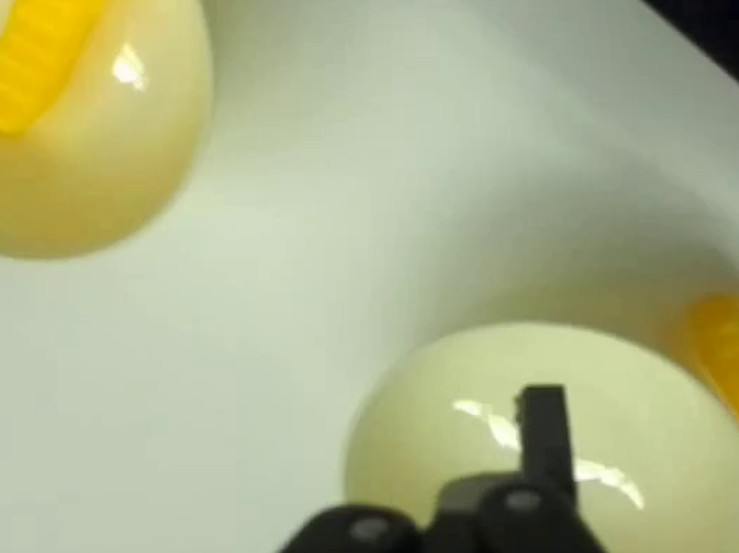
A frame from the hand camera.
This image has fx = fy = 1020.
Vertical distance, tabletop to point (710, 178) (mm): 0
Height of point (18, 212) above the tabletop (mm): 29
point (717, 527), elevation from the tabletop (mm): 20
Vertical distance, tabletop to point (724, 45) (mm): 29
